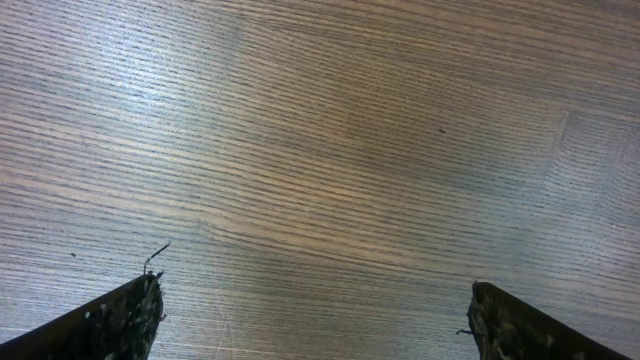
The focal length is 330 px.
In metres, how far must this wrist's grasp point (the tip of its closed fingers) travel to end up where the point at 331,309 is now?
0.079

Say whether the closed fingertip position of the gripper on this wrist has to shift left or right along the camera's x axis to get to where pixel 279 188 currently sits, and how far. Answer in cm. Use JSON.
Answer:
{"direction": "left", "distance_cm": 1.9}

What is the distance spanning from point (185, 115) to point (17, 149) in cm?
7.4

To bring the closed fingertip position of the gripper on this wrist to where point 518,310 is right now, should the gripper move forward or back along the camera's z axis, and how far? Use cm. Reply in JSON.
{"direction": "back", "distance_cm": 2.0}

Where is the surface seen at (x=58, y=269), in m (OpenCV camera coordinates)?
(-0.124, 0.042, 0.151)

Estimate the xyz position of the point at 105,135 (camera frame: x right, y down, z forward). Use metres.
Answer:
(-0.096, -0.020, 0.144)

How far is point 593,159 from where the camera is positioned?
168 millimetres

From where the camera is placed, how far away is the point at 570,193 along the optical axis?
0.556 ft

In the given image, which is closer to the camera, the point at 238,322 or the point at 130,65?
the point at 130,65

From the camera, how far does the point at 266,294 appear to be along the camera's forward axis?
0.533 ft

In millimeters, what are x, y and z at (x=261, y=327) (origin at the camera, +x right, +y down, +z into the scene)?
(-30, 75, 165)

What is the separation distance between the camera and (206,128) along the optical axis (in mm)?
147

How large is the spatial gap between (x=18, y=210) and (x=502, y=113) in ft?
0.761

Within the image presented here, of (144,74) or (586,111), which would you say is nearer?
(144,74)

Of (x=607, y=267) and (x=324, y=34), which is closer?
(x=324, y=34)

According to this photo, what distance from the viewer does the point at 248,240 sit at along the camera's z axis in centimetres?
15.7

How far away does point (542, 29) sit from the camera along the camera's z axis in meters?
0.155

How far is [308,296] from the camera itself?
165 millimetres

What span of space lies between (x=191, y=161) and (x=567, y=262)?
204mm

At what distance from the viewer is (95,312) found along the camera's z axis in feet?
0.225

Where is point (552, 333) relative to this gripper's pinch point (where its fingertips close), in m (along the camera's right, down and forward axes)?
(0.048, -0.003, -0.030)

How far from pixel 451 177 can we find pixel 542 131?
0.172 ft

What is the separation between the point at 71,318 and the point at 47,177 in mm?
112

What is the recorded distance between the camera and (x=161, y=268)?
0.155 meters

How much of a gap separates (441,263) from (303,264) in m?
0.072
